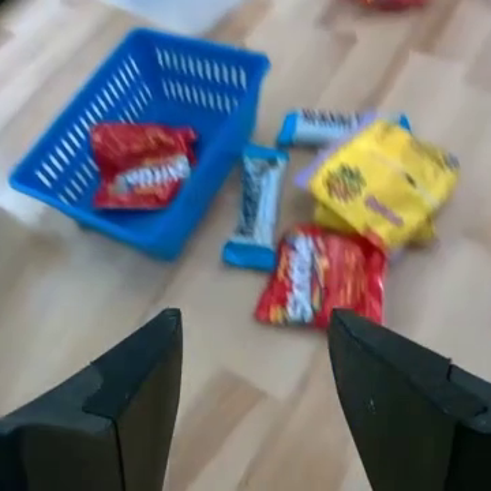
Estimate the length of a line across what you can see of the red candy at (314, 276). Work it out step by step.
Real size ≈ 6.0 cm
Opposite edges: (275, 272), (382, 284)
Size in pixels = √((382 − 275)² + (284 − 272)²) = 108 px
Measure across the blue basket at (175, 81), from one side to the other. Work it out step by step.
Real size ≈ 11.5 cm
Opposite edges: (84, 87), (226, 176)
Size in pixels = √((226 − 84)² + (176 − 87)²) = 168 px
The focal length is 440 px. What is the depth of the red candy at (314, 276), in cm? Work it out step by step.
Distance = focal length × real size / size in pixels = 440 × 6.0 / 108 = 24.4 cm
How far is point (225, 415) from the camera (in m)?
0.243
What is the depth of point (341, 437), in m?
0.229
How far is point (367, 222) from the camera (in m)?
0.256
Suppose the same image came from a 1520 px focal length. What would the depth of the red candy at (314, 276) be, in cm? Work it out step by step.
Distance = focal length × real size / size in pixels = 1520 × 6.0 / 108 = 84.4 cm
